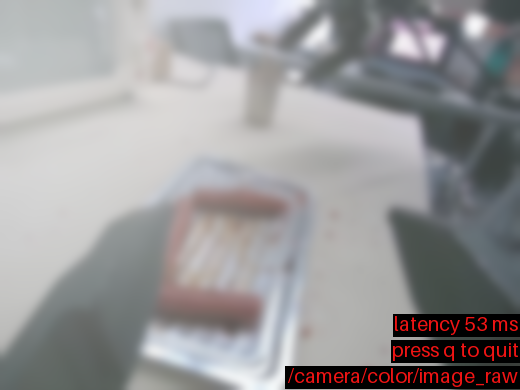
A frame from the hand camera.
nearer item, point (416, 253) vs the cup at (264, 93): point (416, 253)
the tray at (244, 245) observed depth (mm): 262
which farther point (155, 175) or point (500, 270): point (155, 175)
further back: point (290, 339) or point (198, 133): point (198, 133)
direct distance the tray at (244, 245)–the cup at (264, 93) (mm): 300
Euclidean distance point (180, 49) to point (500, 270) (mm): 1116
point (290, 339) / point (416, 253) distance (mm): 129
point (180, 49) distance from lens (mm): 1020
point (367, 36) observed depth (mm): 378
